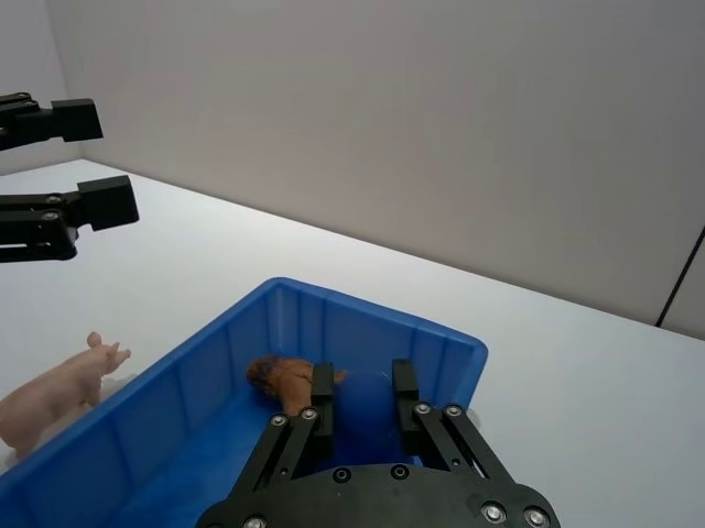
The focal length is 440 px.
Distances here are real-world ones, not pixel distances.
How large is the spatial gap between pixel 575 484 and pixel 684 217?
0.917 feet

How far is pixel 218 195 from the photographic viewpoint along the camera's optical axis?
0.684m

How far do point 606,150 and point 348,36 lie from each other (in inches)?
11.77

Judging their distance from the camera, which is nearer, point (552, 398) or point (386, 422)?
point (386, 422)

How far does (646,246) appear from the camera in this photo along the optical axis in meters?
0.431

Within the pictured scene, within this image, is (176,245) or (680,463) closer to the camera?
(680,463)

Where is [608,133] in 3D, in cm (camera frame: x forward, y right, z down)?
(40.8, 24.5, -12.4)

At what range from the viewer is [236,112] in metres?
0.604

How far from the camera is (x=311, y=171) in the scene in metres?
0.585

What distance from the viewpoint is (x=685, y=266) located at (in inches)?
16.63

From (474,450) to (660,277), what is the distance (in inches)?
16.41

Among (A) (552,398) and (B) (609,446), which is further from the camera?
(A) (552,398)

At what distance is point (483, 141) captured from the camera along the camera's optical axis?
0.466m

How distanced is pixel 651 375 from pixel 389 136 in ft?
1.177

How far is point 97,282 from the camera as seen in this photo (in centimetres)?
47.1

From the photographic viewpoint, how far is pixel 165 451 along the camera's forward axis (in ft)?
0.905

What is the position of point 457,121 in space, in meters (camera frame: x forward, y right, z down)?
(0.470, 0.116, -0.156)

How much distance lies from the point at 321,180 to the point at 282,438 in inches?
18.77

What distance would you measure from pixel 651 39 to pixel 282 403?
42.5 centimetres

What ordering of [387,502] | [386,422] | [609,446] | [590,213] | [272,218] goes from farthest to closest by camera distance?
[272,218]
[590,213]
[609,446]
[386,422]
[387,502]

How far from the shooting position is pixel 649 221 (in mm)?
421

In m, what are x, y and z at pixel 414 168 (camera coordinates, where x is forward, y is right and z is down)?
(0.515, 0.076, -0.114)

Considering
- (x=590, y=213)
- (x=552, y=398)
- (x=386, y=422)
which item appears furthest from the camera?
(x=590, y=213)
